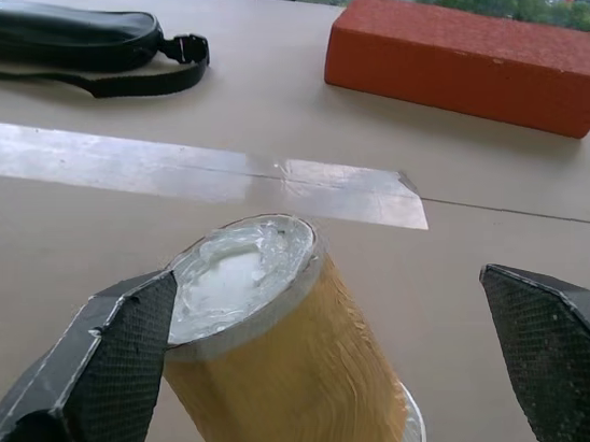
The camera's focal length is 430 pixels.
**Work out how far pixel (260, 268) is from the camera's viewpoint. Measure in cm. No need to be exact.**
Maybe 11 cm.

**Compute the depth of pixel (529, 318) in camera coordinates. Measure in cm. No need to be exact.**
8 cm from the camera.

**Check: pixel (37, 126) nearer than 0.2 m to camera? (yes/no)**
No

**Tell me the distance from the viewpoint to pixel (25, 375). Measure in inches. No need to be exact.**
2 in from the camera.

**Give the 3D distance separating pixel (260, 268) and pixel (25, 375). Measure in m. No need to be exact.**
About 0.06 m, straight-line.

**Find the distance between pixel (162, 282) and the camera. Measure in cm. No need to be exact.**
It's 9 cm away.

